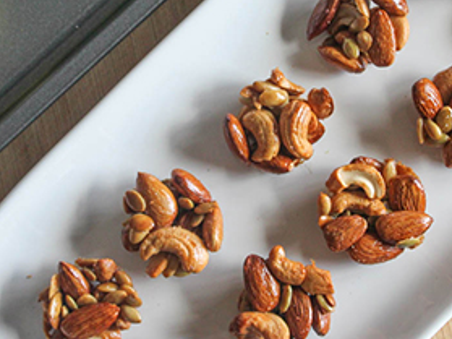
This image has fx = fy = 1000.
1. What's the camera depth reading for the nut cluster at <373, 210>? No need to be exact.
381 mm
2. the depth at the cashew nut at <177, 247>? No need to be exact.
371 mm
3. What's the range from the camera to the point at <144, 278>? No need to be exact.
386 mm
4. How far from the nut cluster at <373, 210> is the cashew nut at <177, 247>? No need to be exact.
76 mm
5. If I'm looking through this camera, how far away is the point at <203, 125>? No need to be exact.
395 mm
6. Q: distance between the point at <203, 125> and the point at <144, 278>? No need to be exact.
63 mm
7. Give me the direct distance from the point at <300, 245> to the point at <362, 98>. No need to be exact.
63 mm
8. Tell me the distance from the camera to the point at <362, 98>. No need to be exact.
400 mm
